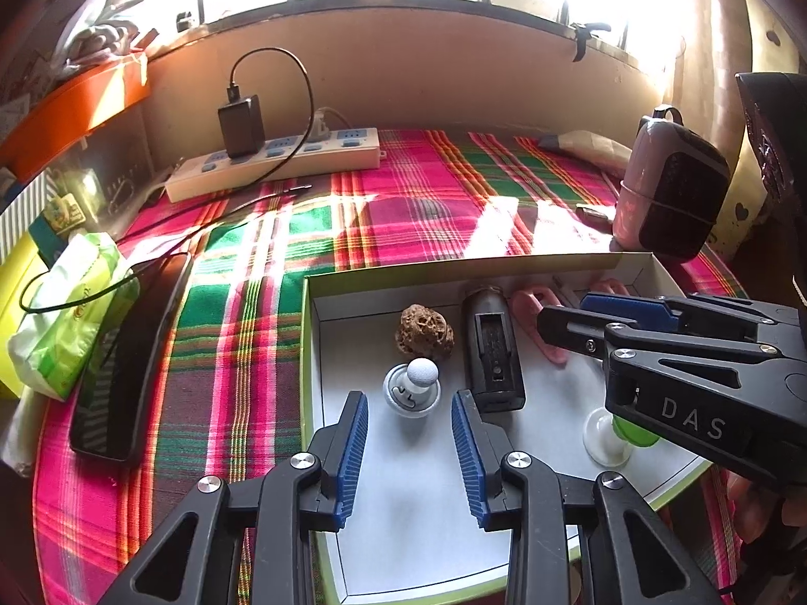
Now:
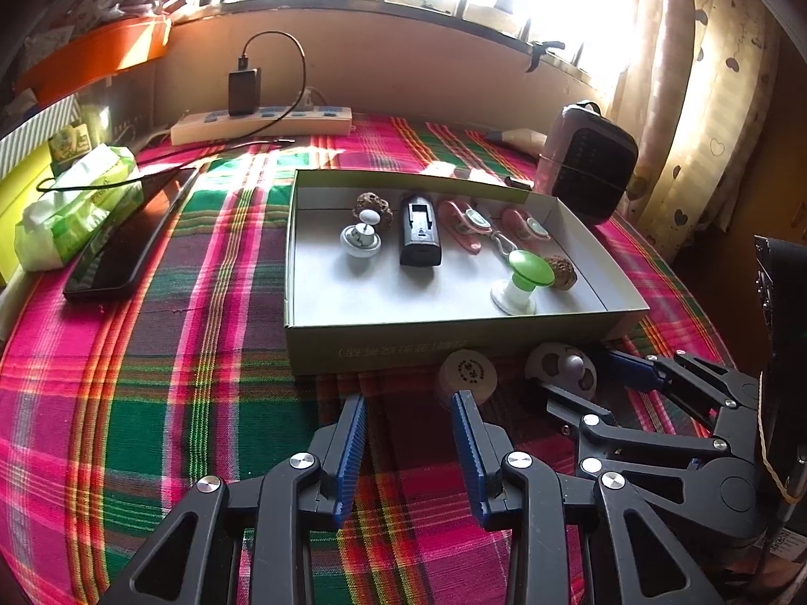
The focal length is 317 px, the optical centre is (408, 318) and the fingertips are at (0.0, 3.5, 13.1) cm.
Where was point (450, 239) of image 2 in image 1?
[530, 346]
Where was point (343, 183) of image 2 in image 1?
[379, 283]
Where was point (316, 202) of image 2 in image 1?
[344, 310]
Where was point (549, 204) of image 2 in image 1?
[641, 262]
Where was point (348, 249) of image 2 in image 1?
[397, 411]
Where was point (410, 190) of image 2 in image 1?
[473, 280]
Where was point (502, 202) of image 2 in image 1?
[589, 271]
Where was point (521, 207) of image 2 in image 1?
[611, 274]
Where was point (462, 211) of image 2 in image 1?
[543, 304]
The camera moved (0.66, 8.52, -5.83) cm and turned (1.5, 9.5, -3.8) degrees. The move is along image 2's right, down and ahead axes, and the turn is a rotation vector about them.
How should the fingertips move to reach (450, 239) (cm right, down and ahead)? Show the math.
In image 1: (530, 346)
Lens distortion: small
With the camera's turn undone = (530, 346) rotated by (-1.5, -9.5, 3.8) degrees = (471, 359)
Shift in y = 359 - 239 = 120 px
Pixels from centre = 359 - 318 = 41 px
Depth = (focal length · move down - pixels from centre · move ahead) / shift = (317 · 8.52 - 41 · (-5.83)) / 120 = (2700.84 - (-239.03)) / 120 = 2939.87 / 120 = 24.5 cm
Right of the camera ≈ 3.3 cm
Down from the camera ≈ -6.3 cm
From the fingertips = (right, down, depth) - fingertips = (3.3, -6.3, 24.5) - (0.0, 3.5, 13.1) = (3.3, -9.8, 11.4) cm
Is that point where the fingertips would close? no
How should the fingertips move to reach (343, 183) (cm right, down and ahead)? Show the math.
In image 1: (379, 283)
Lens distortion: too large to triangulate
Estimated depth ≈ 21.6 cm
Right of the camera ≈ -4.9 cm
Down from the camera ≈ -10.0 cm
From the fingertips = (right, down, depth) - fingertips = (-4.9, -10.0, 21.6) - (0.0, 3.5, 13.1) = (-4.9, -13.5, 8.5) cm
Is that point where the fingertips would close? no
